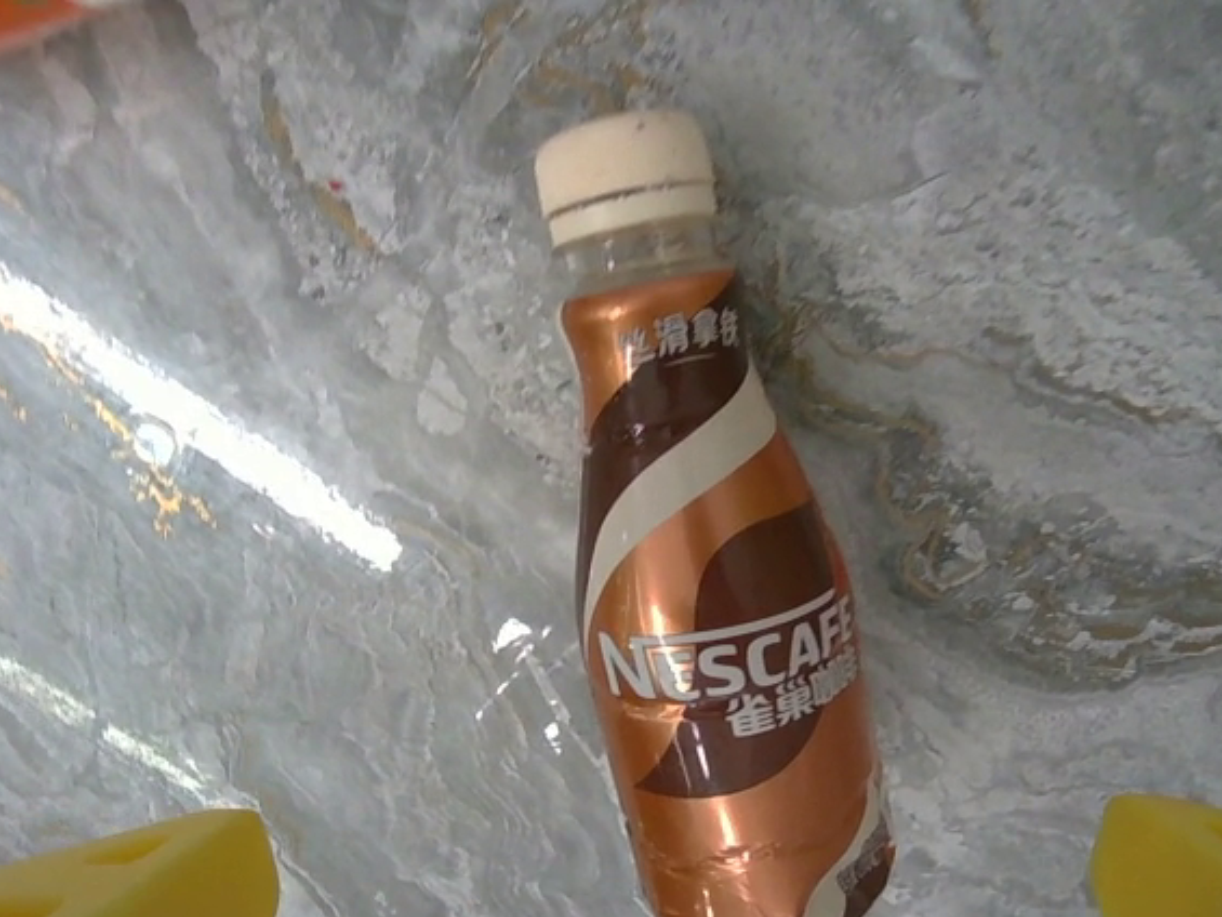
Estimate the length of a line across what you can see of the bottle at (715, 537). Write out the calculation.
Physical span ≈ 4.7 cm
Edge pixels: (577, 559), (823, 520)
Apparent span = sqrt((823 - 577)^2 + (559 - 520)^2) = 249 px
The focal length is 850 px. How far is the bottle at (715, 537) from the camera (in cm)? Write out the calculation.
Distance = focal length * physical span / apparent span = 850 * 4.7 / 249 = 16.0 cm
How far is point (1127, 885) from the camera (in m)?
0.088
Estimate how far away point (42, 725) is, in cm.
21.8
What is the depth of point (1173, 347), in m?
0.188
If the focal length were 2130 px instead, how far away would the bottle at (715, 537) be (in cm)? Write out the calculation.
Distance = focal length * physical span / apparent span = 2130 * 4.7 / 249 = 40.2 cm
